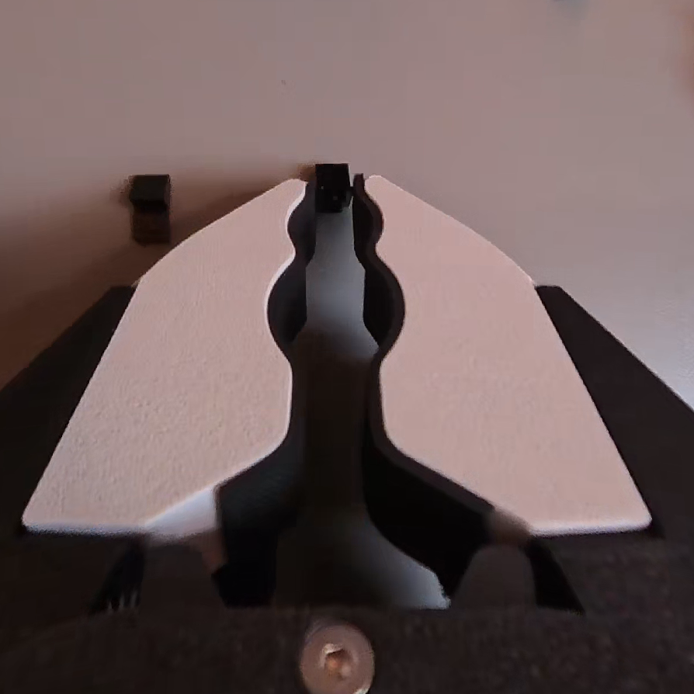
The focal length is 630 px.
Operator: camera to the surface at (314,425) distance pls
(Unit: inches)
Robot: Approx. 5.8 in
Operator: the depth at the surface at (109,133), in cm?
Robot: Approx. 14.4 cm
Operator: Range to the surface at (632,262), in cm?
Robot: Approx. 15.4 cm
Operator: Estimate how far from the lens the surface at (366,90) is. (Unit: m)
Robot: Approx. 0.149 m
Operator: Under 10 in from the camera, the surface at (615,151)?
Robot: Yes
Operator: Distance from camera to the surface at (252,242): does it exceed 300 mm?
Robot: No
